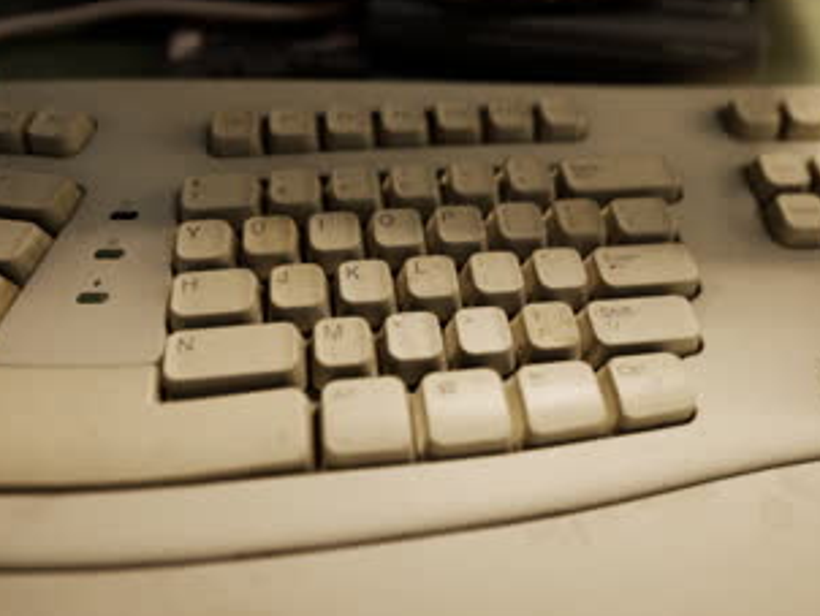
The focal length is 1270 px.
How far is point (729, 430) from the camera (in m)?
0.333
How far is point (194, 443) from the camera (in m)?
0.320
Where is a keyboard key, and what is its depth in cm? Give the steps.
Position in the image: (234, 359)
Endpoints: (161, 370), (302, 354)
Apparent size = √((302 − 161)² + (370 − 354)²) = 142 px
True size ≈ 3.7 cm
Depth = focal length × true size ÷ apparent size = 1270 × 3.7 ÷ 142 = 33.1 cm
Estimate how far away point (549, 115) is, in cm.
40.5
